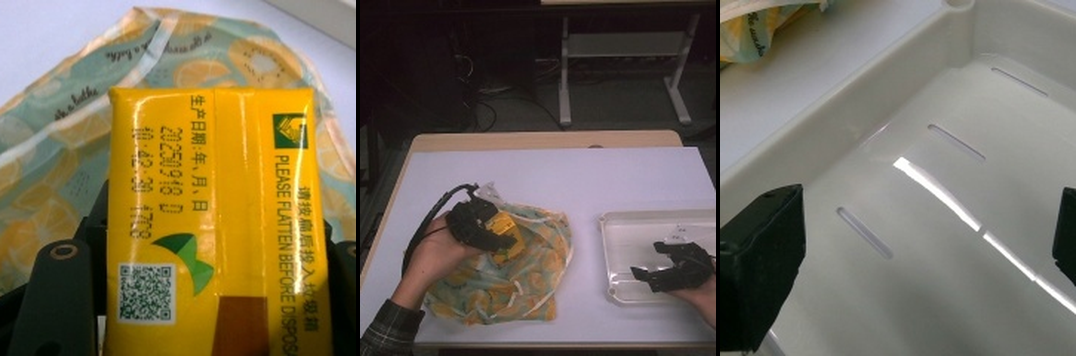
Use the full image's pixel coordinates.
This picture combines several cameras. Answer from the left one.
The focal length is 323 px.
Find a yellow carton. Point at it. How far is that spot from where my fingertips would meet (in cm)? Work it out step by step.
Where the fingertips would meet: at (192, 199), depth: about 11.4 cm
Yellow carton: at (217, 223), depth: about 7.0 cm
Ahead = object depth - fingertip depth = 7.0 - 11.4 = -4.4 cm
Right of the fingertips: about 0.2 cm
Down from the fingertips: about 0.2 cm
Distance = sqrt(ahead^2 + right^2 + down^2) = sqrt((-4.4)^2 + 0.2^2 + 0.2^2) = 4.4 cm
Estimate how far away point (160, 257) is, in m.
0.069
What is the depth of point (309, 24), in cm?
25.1
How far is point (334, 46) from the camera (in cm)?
24.8
